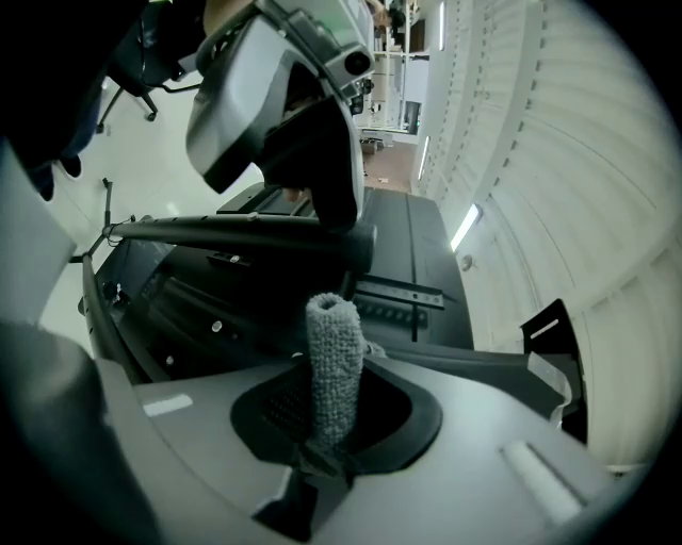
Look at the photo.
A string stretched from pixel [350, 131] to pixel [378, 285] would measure 0.183m.
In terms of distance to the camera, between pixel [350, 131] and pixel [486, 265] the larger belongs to pixel [486, 265].
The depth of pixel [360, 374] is 0.079m.
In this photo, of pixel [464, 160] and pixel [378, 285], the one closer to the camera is pixel [378, 285].
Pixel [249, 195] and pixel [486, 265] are 2.330m apart.
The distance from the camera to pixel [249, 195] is 0.467m.
